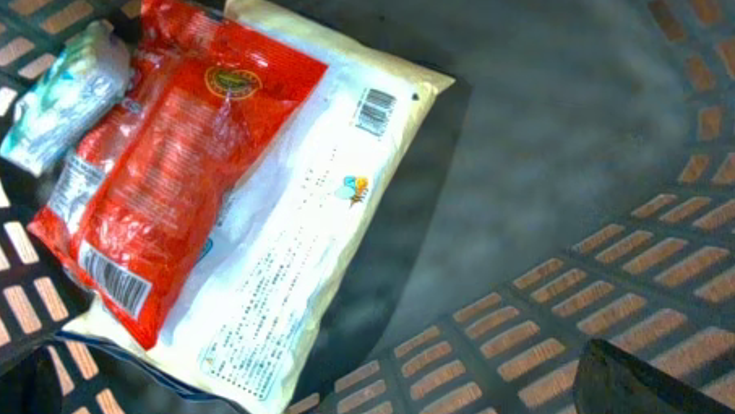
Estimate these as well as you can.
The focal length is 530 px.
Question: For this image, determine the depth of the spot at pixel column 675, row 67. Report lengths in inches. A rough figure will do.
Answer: Somewhere near 12 inches.

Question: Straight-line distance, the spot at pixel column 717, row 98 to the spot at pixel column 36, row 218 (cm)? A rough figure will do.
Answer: Close to 36 centimeters.

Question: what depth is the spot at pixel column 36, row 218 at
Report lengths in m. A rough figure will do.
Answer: About 0.27 meters.

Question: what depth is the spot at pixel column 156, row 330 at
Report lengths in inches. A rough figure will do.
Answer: Looks like 10 inches.

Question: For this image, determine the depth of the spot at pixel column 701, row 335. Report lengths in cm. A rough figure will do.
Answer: 18 centimeters or so.

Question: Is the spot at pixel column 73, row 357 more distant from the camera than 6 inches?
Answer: yes

